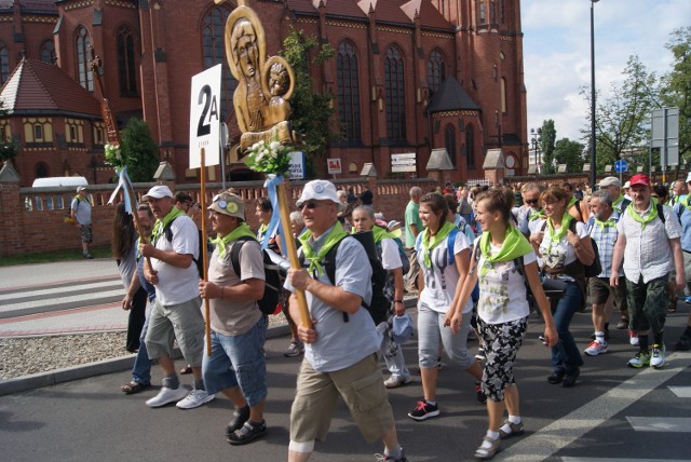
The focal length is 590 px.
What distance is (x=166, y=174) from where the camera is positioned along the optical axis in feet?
73.8

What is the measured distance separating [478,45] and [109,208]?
119 ft

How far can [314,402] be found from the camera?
11.5ft

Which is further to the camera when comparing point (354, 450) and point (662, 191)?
point (662, 191)

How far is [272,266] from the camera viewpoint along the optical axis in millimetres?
4645

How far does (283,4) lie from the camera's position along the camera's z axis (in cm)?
3747

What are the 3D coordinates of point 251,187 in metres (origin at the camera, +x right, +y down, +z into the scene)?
(-3.82, -1.77, 23.78)

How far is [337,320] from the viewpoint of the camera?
11.3 feet

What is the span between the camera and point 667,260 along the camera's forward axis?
240 inches

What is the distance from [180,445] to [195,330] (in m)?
1.06

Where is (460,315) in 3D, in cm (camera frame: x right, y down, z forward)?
(89, 65, 454)

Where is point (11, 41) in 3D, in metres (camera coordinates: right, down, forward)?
(-21.63, -12.26, 38.09)

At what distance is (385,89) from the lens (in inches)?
1806

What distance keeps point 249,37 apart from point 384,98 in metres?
41.5

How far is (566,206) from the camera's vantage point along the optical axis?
5.84 meters

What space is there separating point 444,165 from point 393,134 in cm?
1721

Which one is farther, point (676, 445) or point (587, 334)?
point (587, 334)

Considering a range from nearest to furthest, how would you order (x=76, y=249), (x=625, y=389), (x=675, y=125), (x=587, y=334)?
(x=625, y=389) → (x=587, y=334) → (x=675, y=125) → (x=76, y=249)

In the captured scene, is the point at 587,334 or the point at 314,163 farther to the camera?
the point at 314,163

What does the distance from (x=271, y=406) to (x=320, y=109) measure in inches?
1175

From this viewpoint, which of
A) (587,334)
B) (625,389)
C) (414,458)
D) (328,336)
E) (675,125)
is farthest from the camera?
(675,125)

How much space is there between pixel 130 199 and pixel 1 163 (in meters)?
28.0

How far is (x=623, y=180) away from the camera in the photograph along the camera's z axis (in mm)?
37719
